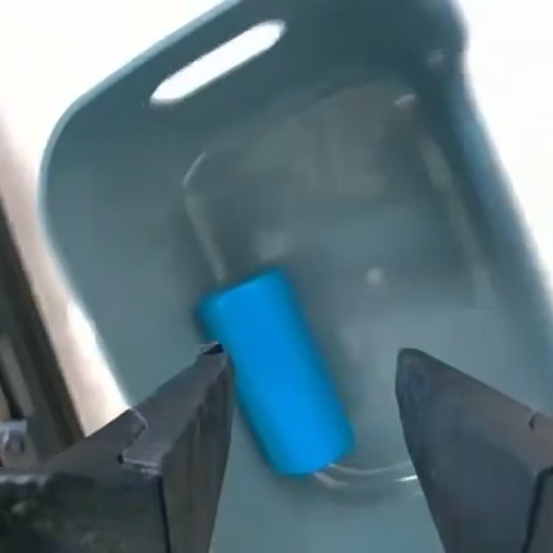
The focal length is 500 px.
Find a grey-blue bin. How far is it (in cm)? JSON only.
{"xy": [108, 231], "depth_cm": 12.8}
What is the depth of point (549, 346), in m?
0.154
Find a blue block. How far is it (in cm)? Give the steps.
Position in the image: (275, 369)
Opposite edges: (237, 285), (321, 469)
Apparent size = sqrt((321 - 237)**2 + (469 - 285)**2) = 202 px
Real size ~ 6.0 cm
Depth = focal length * real size / apparent size = 500 * 6.0 / 202 = 14.9 cm
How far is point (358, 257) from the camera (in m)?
0.155
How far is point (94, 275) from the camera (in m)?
0.122
